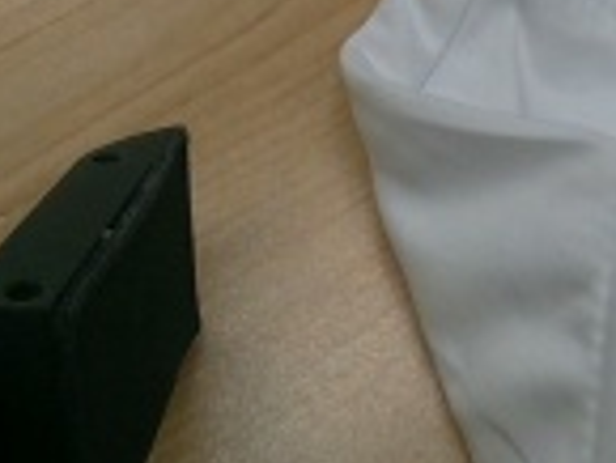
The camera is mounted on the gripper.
Taking depth into account, what's the distance between the spot at pixel (422, 176) and the spot at pixel (252, 27)?
Answer:
about 3.9 cm
What's the front-to-back distance from the spot at pixel (520, 324) to the spot at pixel (324, 392), relative to the camera?
Answer:
about 2.3 cm
Along the viewing direction, how far away is the spot at pixel (197, 286)?
Answer:
about 10.9 cm
Pick the farther one: the spot at pixel (422, 176) or the spot at pixel (252, 27).
Answer:
the spot at pixel (252, 27)
Tell me if the spot at pixel (193, 333) is beyond 26 cm from the camera. True or false?
Answer:
false
Work out how far the spot at pixel (193, 333) is from the spot at pixel (197, 286).
Answer:
about 0.5 cm
Judging from the image, how far is the spot at pixel (324, 392) from the spot at pixel (520, 324)?
Answer:
about 3.0 cm
What distance separates the spot at pixel (388, 380) from the camera?
Answer:
about 10.5 cm
